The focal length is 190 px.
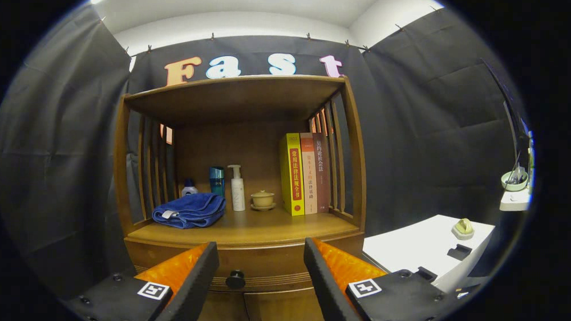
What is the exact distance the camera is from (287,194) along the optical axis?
1.976 feet

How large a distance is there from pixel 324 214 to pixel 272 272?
27.1 cm

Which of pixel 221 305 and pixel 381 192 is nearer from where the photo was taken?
pixel 221 305

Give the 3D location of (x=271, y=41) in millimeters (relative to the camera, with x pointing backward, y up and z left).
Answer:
(-1265, 1145, 73)

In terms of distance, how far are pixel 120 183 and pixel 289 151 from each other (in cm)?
48.2

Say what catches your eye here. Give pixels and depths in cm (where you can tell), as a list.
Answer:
- white table (429,246)
- small lidded cup (263,200): 62.2 cm
- folded blue towel (190,210): 42.9 cm
- round black knob (236,279): 28.5 cm
- wooden cabinet (240,231): 40.7 cm

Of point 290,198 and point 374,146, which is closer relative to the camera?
point 290,198

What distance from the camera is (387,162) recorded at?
1.16m

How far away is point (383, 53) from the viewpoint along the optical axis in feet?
4.16

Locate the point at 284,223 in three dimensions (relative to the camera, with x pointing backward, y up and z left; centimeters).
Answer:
(-46.7, -18.8, 0.0)

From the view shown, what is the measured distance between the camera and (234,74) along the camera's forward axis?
1177mm

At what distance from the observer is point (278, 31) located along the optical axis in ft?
4.36

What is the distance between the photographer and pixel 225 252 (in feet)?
1.03

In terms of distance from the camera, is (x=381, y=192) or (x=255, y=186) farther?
(x=381, y=192)

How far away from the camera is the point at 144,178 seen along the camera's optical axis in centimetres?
44.3

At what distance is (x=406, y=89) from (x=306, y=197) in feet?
4.36

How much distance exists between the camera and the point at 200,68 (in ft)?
3.80

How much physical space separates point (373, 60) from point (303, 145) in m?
1.50
